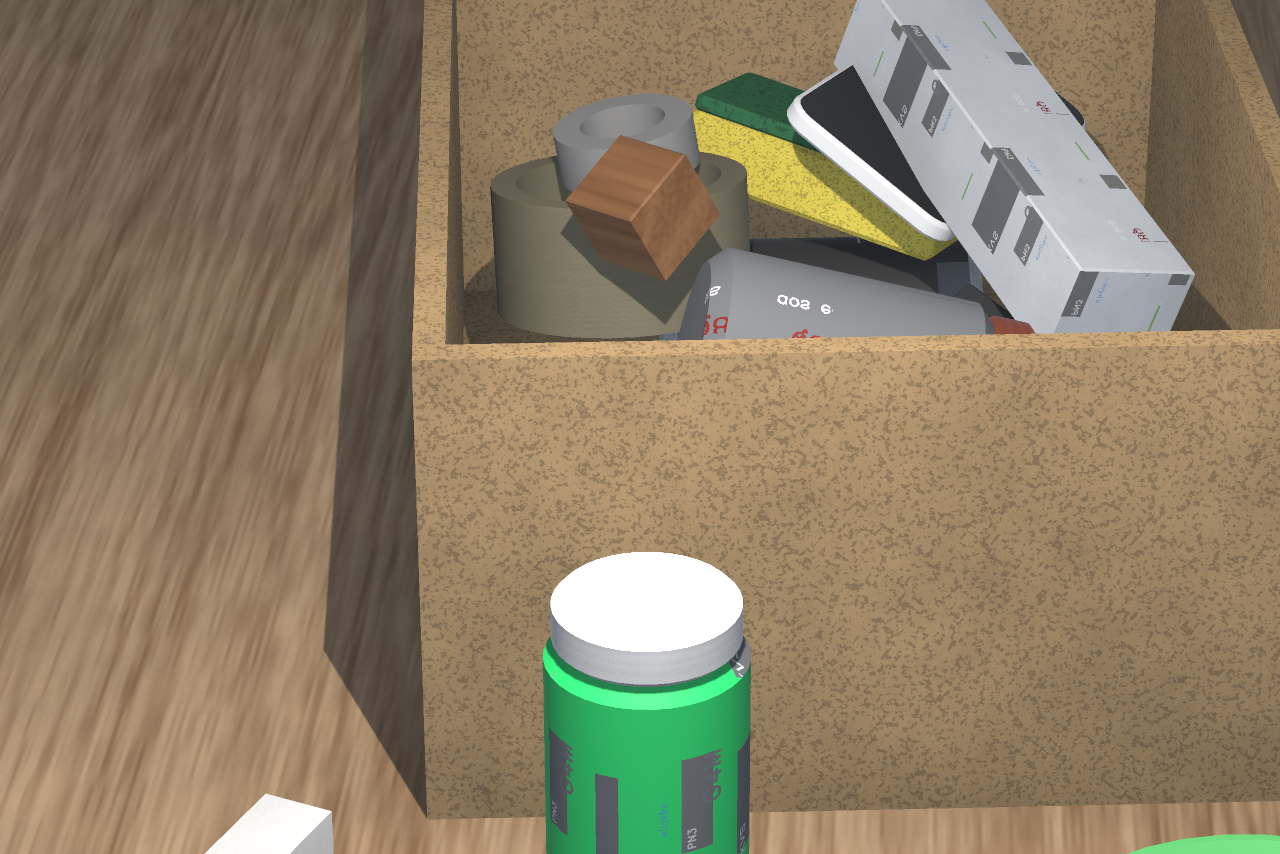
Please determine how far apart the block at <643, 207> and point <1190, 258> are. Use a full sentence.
distance from the block at <643, 207> to point <1190, 258> is roughly 0.26 m

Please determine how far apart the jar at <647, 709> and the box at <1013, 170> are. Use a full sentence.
distance from the jar at <647, 709> to the box at <1013, 170> is roughly 0.34 m

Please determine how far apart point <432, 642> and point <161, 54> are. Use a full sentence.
distance from point <432, 642> to point <161, 54> is roughly 0.67 m

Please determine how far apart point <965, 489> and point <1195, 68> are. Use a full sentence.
distance from point <965, 489> to point <1195, 68> is roughly 0.31 m

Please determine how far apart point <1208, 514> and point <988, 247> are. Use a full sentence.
distance from point <1208, 514> to point <988, 247> is roughly 0.18 m

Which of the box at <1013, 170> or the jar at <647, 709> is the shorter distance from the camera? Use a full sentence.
Weighing the box at <1013, 170> against the jar at <647, 709> for camera distance, the nearer is the jar.

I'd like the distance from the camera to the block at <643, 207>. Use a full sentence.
As far as I can tell, the block at <643, 207> is 1.44 m from the camera.

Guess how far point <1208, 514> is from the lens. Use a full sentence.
Point <1208, 514> sits 1.33 m from the camera.

